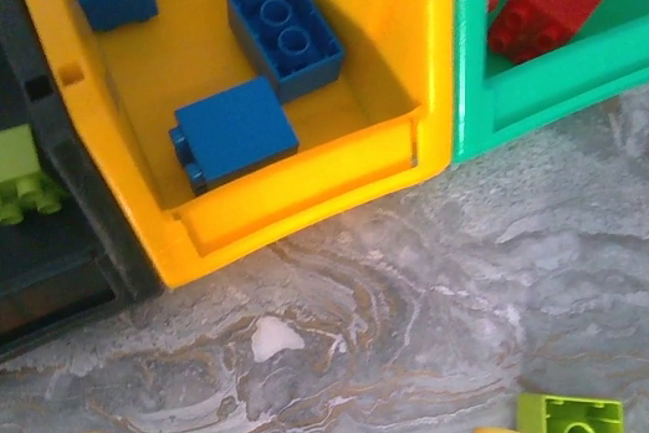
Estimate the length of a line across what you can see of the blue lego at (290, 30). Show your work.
Physical span ≈ 3.5 cm
Endpoints: (249, 58), (319, 12)
Apparent span = sqrt((319 - 249)^2 + (58 - 12)^2) = 84 px
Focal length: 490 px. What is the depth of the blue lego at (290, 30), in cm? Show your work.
Depth = focal length * physical span / apparent span = 490 * 3.5 / 84 = 20.4 cm
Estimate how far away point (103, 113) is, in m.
0.135
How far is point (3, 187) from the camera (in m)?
0.180
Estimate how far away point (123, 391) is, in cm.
19.8
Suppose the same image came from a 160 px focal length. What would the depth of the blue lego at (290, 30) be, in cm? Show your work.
Depth = focal length * physical span / apparent span = 160 * 3.5 / 84 = 6.7 cm
